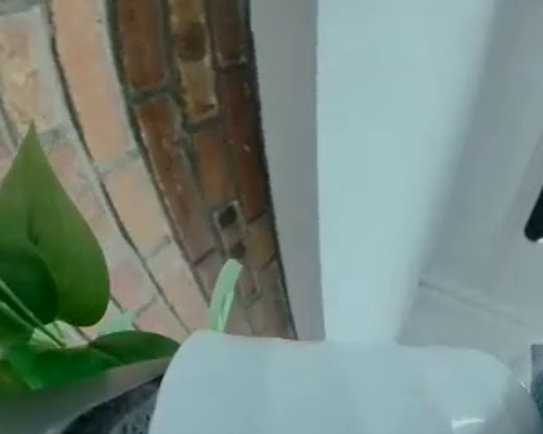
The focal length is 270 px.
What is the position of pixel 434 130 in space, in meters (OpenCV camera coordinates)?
(0.508, -0.292, 0.762)

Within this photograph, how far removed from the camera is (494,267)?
1.83m

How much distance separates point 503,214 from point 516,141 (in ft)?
1.98

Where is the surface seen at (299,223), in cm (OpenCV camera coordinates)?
(4.4, 1.0, 44.6)

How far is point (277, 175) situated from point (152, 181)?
0.17 metres

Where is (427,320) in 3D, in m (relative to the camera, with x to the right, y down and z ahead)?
(1.721, 1.229, 2.713)

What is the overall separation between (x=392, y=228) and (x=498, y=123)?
1.42 meters

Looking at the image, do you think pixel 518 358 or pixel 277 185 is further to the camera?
pixel 518 358

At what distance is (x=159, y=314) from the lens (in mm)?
437

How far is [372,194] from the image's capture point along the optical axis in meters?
0.53

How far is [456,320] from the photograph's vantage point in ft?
7.94

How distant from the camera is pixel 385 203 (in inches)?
24.47

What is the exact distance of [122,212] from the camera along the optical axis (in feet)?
1.14

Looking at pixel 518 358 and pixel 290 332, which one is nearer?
pixel 290 332

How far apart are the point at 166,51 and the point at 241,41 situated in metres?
0.11

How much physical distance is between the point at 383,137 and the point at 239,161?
10.22 inches

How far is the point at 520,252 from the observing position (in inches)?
63.24

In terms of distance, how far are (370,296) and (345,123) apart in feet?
2.12

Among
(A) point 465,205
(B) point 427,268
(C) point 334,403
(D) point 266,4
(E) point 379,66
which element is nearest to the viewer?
(C) point 334,403

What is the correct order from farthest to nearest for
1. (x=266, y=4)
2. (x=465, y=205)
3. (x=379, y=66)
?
(x=465, y=205) → (x=379, y=66) → (x=266, y=4)

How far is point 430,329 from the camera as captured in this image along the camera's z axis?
2.76 meters

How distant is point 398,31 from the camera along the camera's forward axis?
36.2 centimetres

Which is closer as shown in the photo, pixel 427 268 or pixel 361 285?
pixel 361 285
